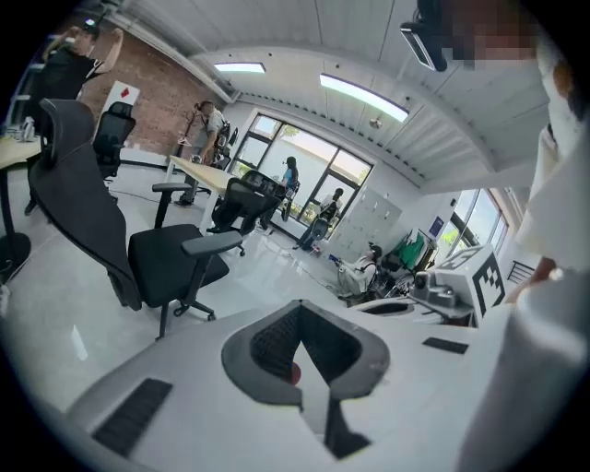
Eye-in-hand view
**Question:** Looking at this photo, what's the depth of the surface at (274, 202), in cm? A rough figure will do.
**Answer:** 131 cm.

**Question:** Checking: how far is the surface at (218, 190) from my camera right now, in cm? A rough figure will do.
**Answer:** 112 cm.

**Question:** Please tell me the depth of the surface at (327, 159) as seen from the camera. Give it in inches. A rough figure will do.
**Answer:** 129 in.

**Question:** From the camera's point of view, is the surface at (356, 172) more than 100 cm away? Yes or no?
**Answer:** Yes.

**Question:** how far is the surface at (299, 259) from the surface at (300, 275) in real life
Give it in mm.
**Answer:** 506 mm.

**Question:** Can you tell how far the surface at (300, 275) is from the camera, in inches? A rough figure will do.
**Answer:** 83 in.

